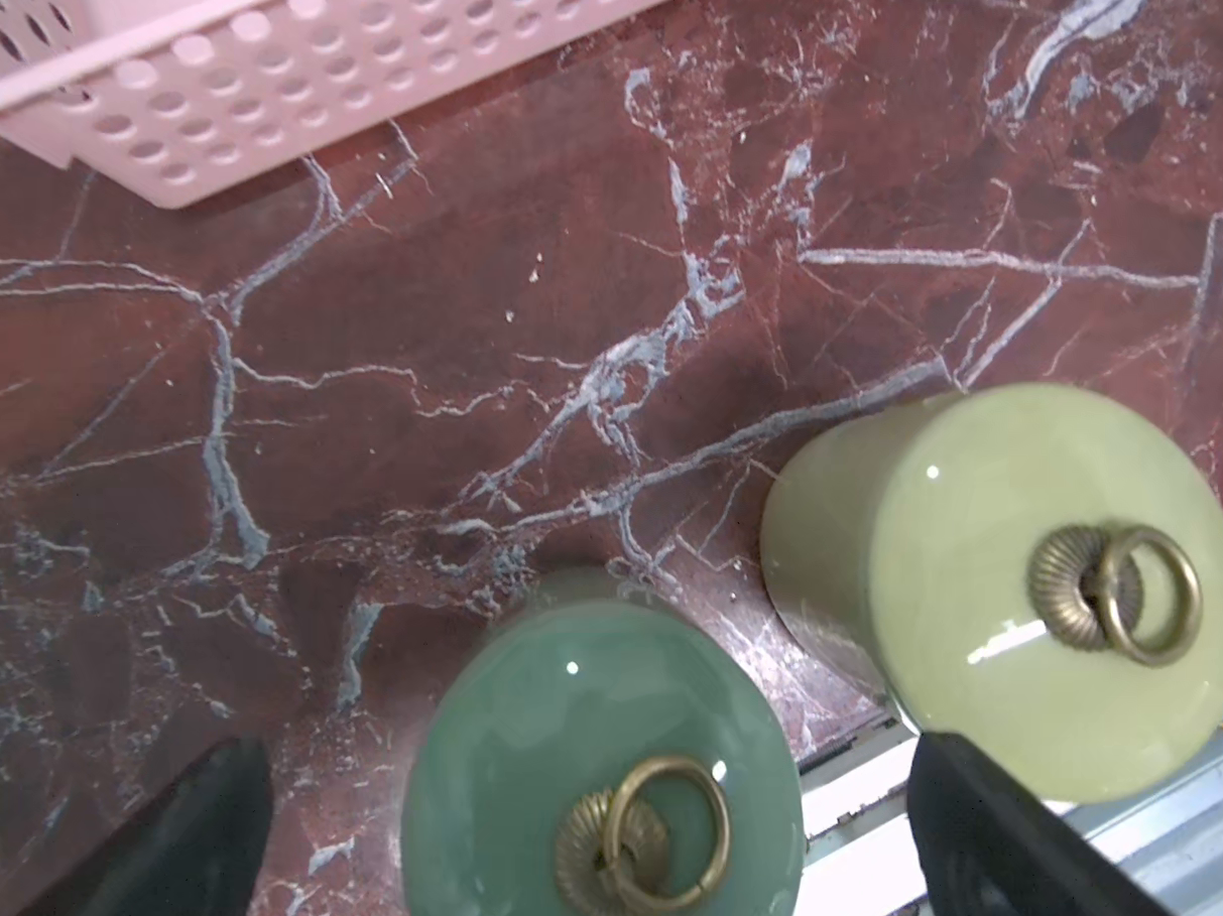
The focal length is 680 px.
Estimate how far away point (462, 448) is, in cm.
22.5
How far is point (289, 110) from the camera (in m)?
0.201
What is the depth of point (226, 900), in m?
0.084
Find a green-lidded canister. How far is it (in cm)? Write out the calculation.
Pixel: (605, 738)
Endpoints: (410, 778), (797, 778)
Apparent span = 797 - 410 = 387 px
Physical span ≈ 7.6 cm
Depth = focal length · physical span / apparent span = 680 · 7.6 / 387 = 13.4 cm
